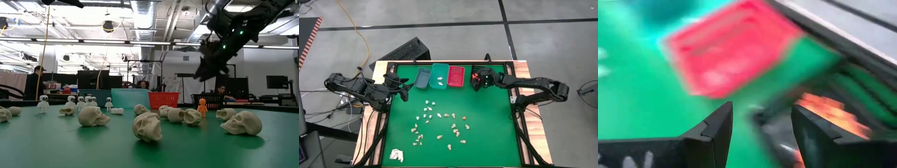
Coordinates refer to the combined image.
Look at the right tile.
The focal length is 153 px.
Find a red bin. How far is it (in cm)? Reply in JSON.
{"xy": [733, 51], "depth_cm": 26.0}
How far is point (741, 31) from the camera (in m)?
0.27
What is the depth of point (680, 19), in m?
0.32
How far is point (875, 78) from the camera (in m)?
0.20
